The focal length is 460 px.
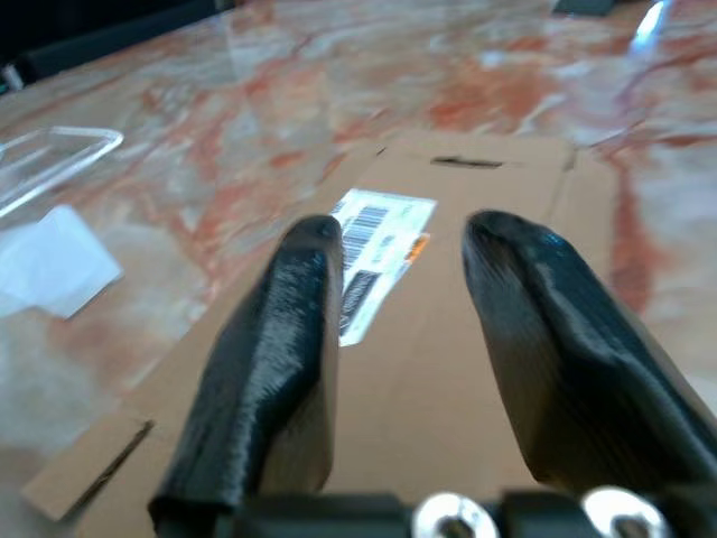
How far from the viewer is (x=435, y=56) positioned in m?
0.455

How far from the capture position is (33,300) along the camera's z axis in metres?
0.228

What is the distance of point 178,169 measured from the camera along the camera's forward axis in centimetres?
32.9

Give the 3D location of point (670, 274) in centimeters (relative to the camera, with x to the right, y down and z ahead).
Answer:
(12.7, 0.4, 18.5)

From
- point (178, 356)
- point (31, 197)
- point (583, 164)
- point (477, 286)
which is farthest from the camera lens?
point (31, 197)

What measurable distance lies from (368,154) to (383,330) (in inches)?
5.86

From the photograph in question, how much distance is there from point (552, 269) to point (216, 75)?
0.528 m

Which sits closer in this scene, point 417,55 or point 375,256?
point 375,256

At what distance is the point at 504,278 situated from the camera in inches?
2.98

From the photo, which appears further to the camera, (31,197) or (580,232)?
(31,197)

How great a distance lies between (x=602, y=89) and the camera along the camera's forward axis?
339 millimetres

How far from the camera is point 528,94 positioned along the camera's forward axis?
0.348 meters

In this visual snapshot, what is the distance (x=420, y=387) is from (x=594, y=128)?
0.758ft

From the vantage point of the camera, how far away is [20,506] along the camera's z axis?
0.147 metres

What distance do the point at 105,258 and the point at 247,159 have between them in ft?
0.398

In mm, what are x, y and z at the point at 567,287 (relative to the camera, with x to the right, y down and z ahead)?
(30, 3, 65)

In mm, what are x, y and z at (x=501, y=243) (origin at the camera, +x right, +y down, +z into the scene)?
(24, -4, 77)

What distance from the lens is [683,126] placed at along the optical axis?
279 mm

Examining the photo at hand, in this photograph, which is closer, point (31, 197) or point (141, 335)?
point (141, 335)

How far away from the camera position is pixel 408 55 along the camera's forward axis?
472 mm

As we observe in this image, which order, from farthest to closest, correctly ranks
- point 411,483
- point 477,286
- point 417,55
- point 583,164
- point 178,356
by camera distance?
point 417,55 > point 583,164 > point 178,356 > point 411,483 > point 477,286

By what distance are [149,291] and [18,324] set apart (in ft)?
0.204

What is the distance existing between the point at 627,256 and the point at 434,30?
435 mm
